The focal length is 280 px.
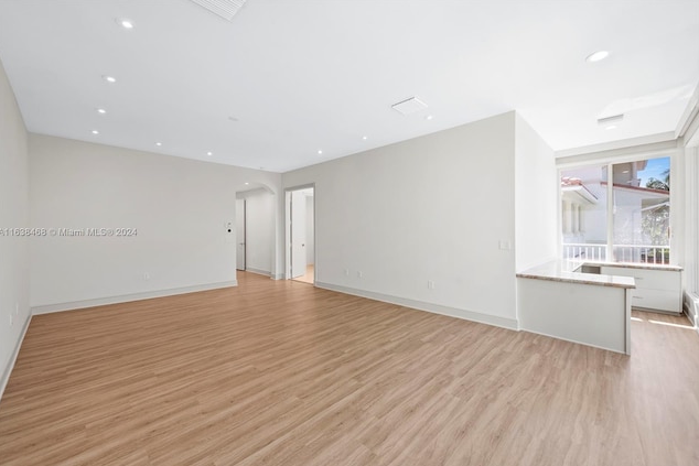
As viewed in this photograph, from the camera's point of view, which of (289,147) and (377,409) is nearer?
(377,409)

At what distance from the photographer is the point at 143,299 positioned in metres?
5.47

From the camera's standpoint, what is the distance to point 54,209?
4.64 metres

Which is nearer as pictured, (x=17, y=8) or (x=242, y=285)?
(x=17, y=8)

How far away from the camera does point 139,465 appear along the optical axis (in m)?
1.61

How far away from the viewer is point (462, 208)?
165 inches

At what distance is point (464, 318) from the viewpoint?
4160mm

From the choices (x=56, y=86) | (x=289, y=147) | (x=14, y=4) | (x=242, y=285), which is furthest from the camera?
(x=242, y=285)

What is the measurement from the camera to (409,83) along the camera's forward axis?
3.00m

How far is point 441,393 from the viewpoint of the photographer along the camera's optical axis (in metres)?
2.32

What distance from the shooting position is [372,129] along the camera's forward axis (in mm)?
4395

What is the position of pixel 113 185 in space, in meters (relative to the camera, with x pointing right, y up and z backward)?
(-4.34, 0.87, -5.20)

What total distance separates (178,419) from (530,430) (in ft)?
7.97

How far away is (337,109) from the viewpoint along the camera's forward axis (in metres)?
3.67

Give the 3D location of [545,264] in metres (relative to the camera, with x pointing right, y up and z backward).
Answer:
(3.13, -0.51, -4.56)

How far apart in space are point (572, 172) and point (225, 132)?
6.49 metres

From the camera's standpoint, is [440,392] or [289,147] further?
[289,147]

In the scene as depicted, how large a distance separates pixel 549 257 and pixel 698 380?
9.35 feet

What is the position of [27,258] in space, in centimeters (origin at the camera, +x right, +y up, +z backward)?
(-467, -37, -409)

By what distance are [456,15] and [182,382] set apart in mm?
3697

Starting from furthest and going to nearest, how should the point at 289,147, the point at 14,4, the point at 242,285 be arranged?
the point at 242,285 > the point at 289,147 > the point at 14,4

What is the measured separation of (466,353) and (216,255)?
5.56 metres

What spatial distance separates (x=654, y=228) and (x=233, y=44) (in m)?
6.80
